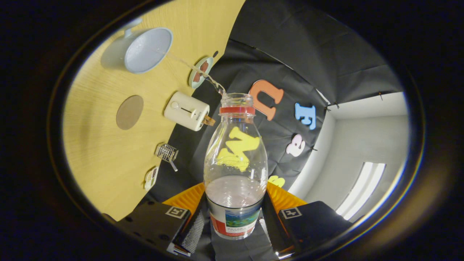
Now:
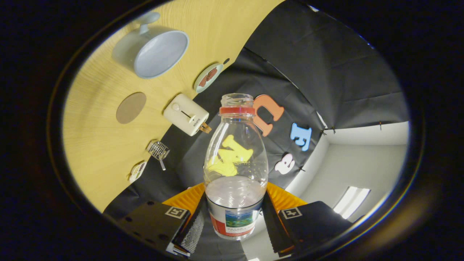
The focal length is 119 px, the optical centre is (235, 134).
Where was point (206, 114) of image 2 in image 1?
[207, 106]
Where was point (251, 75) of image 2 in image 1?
[243, 63]
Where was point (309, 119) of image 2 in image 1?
[310, 97]
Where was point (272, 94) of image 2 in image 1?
[268, 78]
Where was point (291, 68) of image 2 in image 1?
[280, 50]
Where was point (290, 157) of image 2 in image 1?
[299, 138]
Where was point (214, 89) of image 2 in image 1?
[209, 82]
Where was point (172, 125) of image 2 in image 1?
[176, 125]
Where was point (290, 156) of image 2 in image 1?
[299, 136]
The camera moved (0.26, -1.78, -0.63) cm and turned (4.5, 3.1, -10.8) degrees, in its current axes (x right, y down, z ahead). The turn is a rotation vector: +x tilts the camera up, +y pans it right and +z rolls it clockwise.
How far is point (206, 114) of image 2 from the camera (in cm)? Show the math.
Match in image 1: (207, 106)
Lens distortion: too large to triangulate
Depth: about 44.3 cm
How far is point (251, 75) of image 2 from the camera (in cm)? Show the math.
Match in image 1: (243, 63)
Lens distortion: too large to triangulate
Depth: about 83.9 cm
